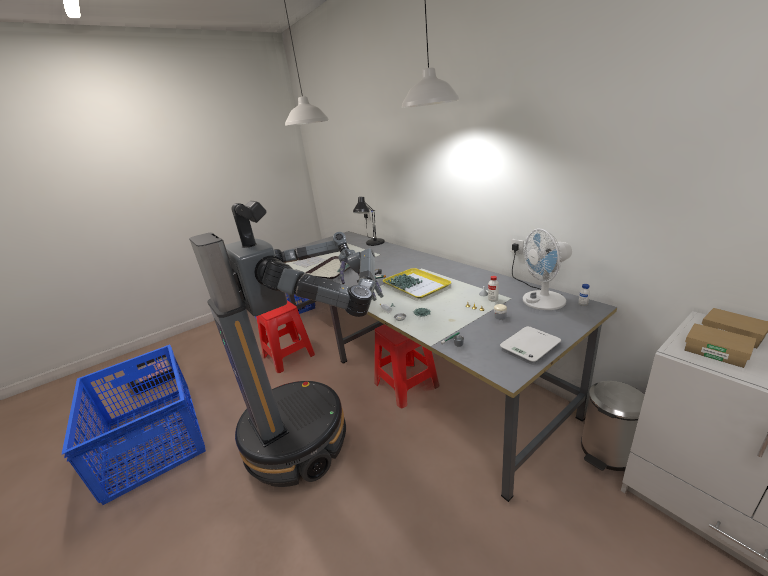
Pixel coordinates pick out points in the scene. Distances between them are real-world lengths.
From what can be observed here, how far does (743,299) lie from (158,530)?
9.187ft

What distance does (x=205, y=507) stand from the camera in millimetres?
1808

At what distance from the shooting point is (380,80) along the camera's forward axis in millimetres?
2544

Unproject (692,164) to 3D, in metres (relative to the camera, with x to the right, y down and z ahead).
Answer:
(1.197, -0.479, 1.355)

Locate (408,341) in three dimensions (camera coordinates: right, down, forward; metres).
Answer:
(0.153, 0.334, 2.183)

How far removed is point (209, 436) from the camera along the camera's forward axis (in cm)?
224.9

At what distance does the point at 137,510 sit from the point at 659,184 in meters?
2.95

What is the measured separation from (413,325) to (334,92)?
2345 mm

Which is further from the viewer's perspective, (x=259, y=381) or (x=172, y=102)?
(x=172, y=102)

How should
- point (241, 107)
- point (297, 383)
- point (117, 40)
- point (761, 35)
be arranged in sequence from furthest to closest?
point (241, 107) → point (117, 40) → point (297, 383) → point (761, 35)

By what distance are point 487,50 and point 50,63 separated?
10.097 feet

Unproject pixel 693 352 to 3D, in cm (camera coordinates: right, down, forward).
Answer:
(112.8, 23.5, 127.3)

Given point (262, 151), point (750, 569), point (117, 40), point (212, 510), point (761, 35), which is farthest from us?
point (262, 151)

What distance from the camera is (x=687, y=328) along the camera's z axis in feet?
4.62

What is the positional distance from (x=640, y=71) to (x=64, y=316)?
165.98 inches

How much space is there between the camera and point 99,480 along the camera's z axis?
203.7 centimetres

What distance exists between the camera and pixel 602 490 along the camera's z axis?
1656mm

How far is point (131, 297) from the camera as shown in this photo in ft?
10.62

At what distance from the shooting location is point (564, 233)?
1849 millimetres

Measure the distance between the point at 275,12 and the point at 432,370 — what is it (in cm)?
307.6

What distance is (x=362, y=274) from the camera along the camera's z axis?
1630 mm

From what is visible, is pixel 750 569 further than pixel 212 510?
No
